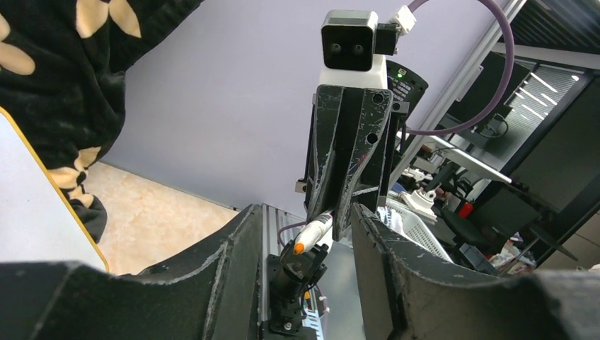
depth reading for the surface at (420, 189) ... 157 cm.
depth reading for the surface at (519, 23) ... 432 cm.
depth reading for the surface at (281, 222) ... 89 cm.
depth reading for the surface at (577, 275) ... 3 cm.
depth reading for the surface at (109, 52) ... 51 cm.
